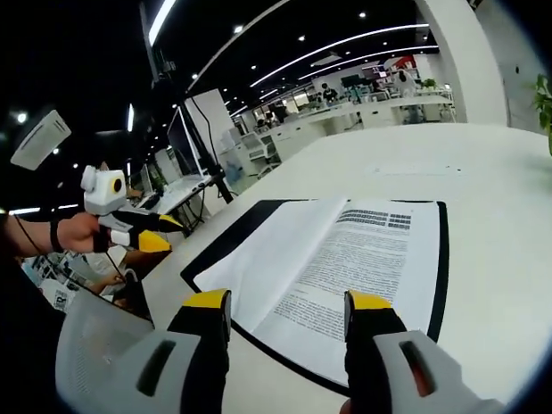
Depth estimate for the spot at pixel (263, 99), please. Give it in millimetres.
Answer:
5175 mm.
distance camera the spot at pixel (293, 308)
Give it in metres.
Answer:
0.204 m.
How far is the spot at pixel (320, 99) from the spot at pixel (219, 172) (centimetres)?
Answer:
534.5 cm.
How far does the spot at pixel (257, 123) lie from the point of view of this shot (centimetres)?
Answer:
509.7 cm.
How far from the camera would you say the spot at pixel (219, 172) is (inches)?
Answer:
28.0 in.
